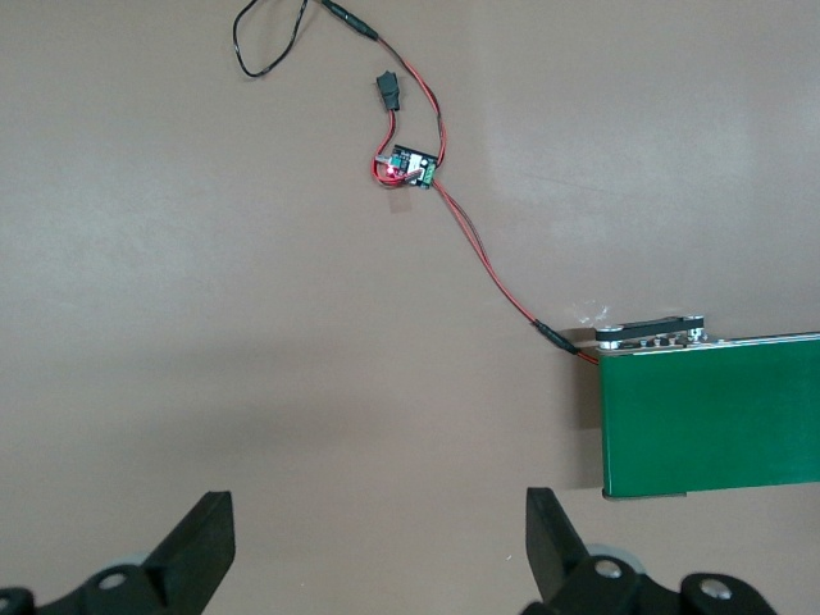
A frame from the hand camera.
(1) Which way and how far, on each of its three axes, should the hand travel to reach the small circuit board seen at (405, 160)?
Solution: 0.0 centimetres right, 19.1 centimetres up, 38.1 centimetres forward
